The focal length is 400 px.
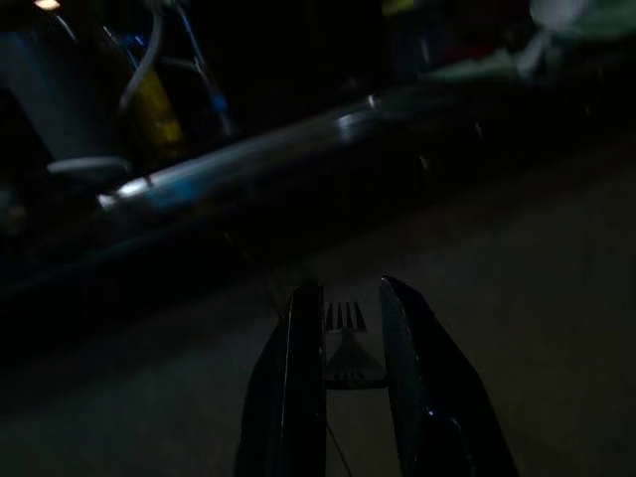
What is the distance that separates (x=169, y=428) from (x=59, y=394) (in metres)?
0.107

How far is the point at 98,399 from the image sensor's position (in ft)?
1.246

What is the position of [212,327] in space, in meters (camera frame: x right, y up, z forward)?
(-0.102, -0.092, 0.378)

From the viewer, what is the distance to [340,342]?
89 millimetres

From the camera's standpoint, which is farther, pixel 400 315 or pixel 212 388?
pixel 212 388

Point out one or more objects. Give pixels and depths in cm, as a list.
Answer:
- fork (343, 343): 9.0 cm

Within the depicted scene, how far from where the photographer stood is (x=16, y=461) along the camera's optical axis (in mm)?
370

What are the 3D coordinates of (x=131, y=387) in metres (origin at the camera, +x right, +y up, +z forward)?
(-0.182, -0.151, 0.383)

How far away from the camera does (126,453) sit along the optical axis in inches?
15.45

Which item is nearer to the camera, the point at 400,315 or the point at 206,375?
the point at 400,315

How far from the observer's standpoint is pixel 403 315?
0.290ft

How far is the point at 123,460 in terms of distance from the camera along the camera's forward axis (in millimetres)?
393

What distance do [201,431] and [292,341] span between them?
386 millimetres

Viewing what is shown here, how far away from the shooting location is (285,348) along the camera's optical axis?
7.8 cm

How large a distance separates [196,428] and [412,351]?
0.393 metres

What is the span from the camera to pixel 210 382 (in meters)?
0.392

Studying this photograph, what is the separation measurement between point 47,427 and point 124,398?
0.073m
